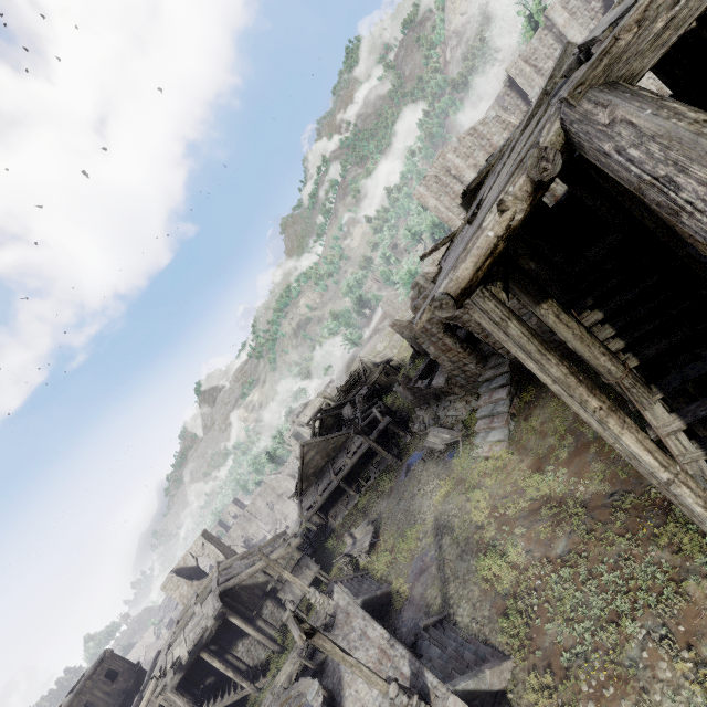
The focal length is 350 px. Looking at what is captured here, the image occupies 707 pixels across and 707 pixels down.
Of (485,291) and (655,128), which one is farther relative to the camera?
(485,291)

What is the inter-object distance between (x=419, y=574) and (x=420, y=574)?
8 centimetres

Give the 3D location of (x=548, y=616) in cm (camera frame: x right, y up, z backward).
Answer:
(578, -781, -1048)

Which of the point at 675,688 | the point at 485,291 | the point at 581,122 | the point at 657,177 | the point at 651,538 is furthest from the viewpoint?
the point at 651,538

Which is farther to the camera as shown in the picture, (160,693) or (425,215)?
(425,215)

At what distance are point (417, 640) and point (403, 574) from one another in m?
4.74

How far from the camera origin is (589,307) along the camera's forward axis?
8.02 meters

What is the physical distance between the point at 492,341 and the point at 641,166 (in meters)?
18.3

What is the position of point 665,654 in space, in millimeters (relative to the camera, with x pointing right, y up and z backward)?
(6880, -6636, -7793)

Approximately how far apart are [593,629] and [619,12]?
12633mm

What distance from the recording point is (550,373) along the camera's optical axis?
471cm

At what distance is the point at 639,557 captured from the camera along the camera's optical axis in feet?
31.3

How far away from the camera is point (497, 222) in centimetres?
405

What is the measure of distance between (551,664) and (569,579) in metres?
2.25

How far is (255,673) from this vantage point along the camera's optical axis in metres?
23.7

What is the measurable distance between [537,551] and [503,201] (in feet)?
42.3

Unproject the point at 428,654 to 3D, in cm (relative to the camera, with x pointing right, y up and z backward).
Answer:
(253, -1021, -1199)

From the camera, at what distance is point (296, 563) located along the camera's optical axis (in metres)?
26.6

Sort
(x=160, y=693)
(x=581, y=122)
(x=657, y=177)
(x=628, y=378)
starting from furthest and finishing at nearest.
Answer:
(x=160, y=693) > (x=628, y=378) > (x=581, y=122) > (x=657, y=177)

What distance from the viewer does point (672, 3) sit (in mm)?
2676

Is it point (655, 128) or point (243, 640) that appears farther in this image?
point (243, 640)

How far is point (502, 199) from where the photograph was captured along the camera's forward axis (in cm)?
389

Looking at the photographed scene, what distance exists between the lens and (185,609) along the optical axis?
29.3 m
